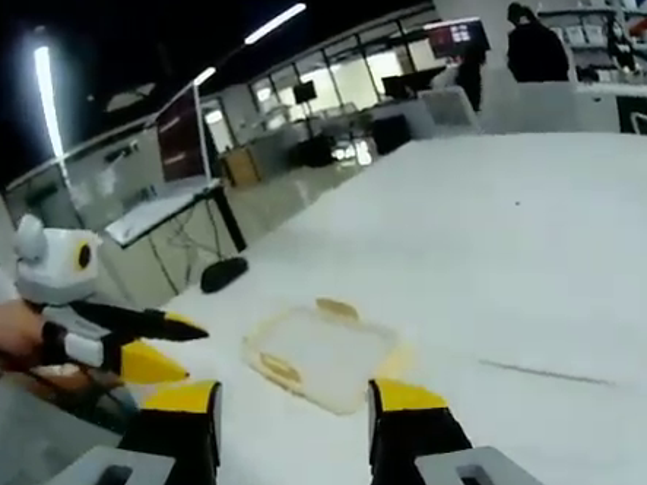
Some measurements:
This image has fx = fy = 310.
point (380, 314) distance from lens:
14 in
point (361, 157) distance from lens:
183 in
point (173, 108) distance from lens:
27 in
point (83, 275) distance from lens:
8 in
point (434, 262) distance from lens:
16 in
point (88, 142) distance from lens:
155 in
